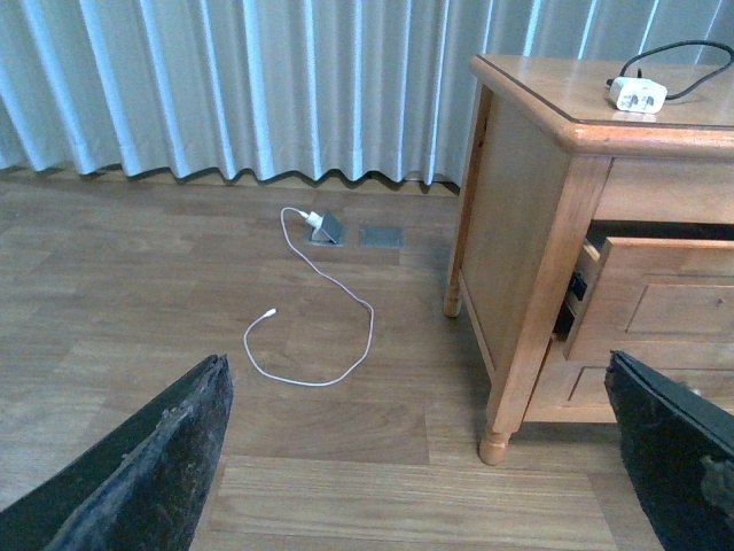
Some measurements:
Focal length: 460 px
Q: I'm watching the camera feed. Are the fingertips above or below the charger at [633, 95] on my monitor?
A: below
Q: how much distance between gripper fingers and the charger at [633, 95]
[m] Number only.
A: 0.433
